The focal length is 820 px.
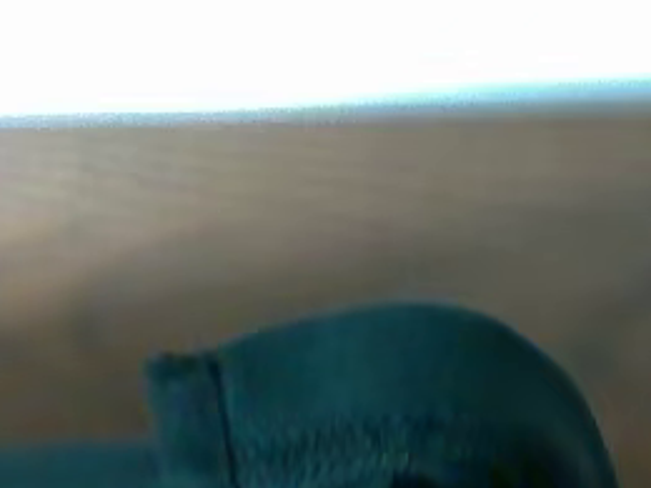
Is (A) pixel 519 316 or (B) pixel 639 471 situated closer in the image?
(B) pixel 639 471

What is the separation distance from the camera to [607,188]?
10.95 inches

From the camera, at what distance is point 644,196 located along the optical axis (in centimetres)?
26.9

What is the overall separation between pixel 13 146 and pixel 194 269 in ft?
0.546

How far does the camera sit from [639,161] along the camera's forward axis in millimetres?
274

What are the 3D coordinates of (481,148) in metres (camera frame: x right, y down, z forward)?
(0.062, -0.037, 0.312)

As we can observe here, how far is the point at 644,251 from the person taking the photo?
0.264m

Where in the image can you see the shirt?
(359,409)

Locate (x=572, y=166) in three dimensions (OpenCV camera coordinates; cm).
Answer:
(9.1, -2.8, 28.8)

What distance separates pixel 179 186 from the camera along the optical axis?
0.398 m

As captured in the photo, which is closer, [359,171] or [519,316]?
[519,316]

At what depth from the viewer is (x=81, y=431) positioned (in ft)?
1.248

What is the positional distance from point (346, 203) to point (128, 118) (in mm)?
150

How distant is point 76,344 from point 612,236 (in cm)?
25.4

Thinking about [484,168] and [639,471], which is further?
[484,168]

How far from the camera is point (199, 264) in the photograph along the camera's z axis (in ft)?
1.228

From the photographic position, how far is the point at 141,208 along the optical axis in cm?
40.6

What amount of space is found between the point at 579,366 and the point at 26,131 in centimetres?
34.3
